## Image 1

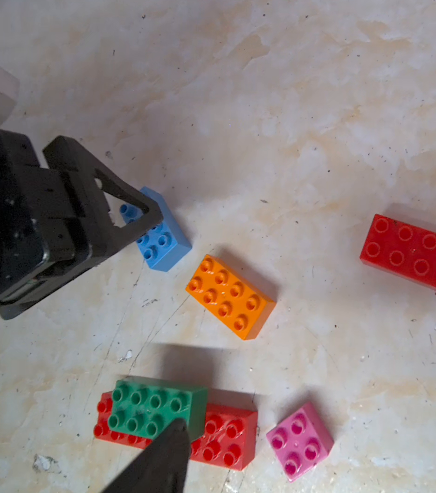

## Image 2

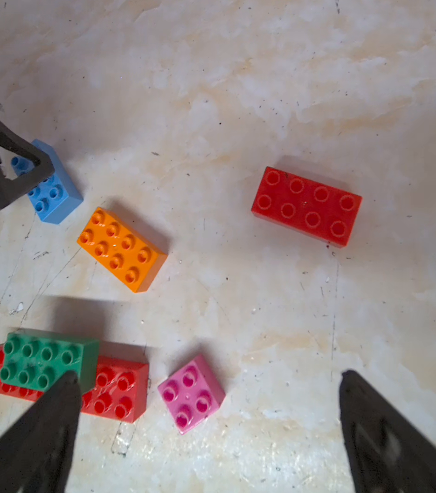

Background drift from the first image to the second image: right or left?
Left.
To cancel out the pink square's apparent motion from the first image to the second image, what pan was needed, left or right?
Left.
